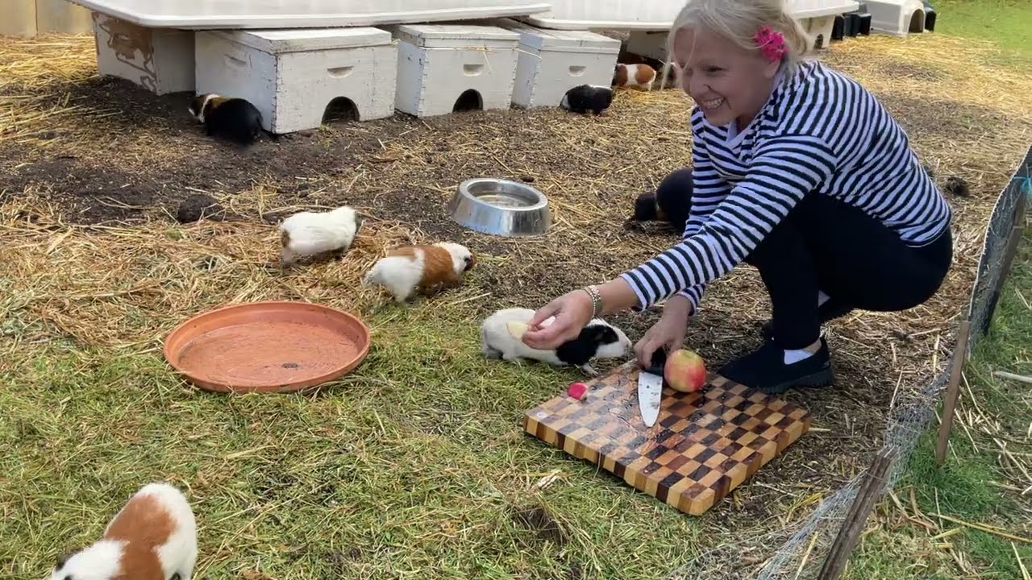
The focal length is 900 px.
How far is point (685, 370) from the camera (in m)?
2.631
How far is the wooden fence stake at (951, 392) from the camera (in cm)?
226.0
